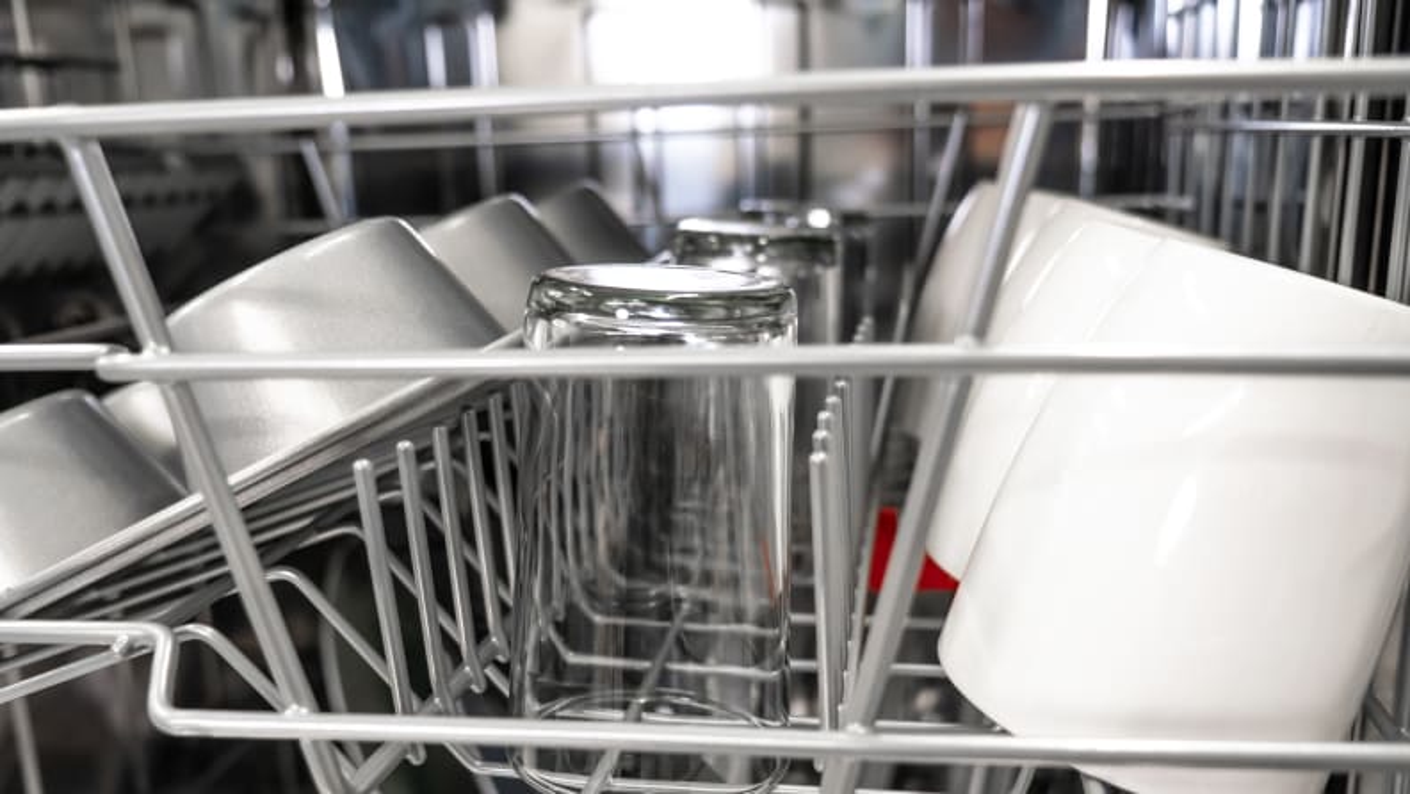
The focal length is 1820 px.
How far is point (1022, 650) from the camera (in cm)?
38.4
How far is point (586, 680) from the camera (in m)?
0.431
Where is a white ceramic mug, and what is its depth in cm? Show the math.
Position in the image: (1029, 317)
Edges: (933, 559), (1101, 221)
Size in pixels = √((1101 - 933)² + (559 - 221)²) = 377 px
True size ≈ 9.6 cm
Distance = focal length × true size / size in pixels = 1820 × 9.6 / 377 = 46.3 cm
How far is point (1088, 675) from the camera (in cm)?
37.7
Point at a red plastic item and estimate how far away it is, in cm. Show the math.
Position in the image: (883, 558)
Edges: (876, 534), (953, 590)
Size in pixels = √((953 - 876)² + (590 - 534)²) = 95 px
True size ≈ 3.2 cm
Distance = focal length × true size / size in pixels = 1820 × 3.2 / 95 = 61.3 cm
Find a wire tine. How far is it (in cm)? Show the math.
Position in the image: (819, 577)
Edges: (819, 413), (819, 766)
Size in pixels = 766 - 413 = 353 px
True size ≈ 7.7 cm
Distance = focal length × true size / size in pixels = 1820 × 7.7 / 353 = 39.7 cm
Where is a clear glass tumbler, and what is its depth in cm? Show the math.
Position in the image: (777, 262)
Edges: (684, 219), (842, 298)
Size in pixels = √((842 - 684)² + (298 - 219)²) = 177 px
True size ≈ 5.9 cm
Distance = focal length × true size / size in pixels = 1820 × 5.9 / 177 = 60.7 cm
